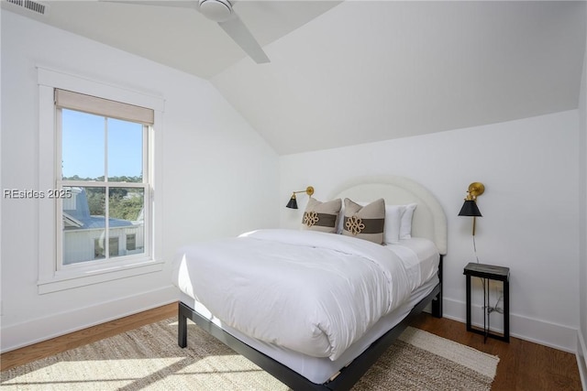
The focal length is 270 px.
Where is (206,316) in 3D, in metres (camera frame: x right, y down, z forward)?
(-0.59, 0.82, 1.84)

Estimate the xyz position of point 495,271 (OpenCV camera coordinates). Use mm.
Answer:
(1635, 615, 2191)

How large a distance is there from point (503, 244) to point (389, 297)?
1504 millimetres

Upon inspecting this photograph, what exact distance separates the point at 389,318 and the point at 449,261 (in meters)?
1.31

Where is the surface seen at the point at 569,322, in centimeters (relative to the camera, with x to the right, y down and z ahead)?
(210, 97, 206)

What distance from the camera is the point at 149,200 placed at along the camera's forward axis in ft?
9.55

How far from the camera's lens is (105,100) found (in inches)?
99.7

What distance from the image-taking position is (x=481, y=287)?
243 centimetres

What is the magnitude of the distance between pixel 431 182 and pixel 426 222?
1.34ft

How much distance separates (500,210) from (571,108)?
0.91 m

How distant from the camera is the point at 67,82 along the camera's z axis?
231 centimetres

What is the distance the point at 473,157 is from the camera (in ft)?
8.28

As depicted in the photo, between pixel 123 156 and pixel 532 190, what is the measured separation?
375 centimetres

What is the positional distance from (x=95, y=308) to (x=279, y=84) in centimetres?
283

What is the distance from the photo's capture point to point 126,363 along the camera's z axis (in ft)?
6.04

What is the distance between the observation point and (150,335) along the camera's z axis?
2230 millimetres

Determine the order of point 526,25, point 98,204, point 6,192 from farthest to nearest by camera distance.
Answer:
1. point 98,204
2. point 6,192
3. point 526,25

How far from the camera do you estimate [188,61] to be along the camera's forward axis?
2889 mm

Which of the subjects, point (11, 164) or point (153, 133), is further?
point (153, 133)

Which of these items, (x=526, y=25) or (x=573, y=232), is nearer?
(x=526, y=25)

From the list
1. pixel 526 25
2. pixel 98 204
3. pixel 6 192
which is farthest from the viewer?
pixel 98 204

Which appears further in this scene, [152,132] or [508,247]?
[152,132]

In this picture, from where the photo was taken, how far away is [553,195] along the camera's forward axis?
214cm
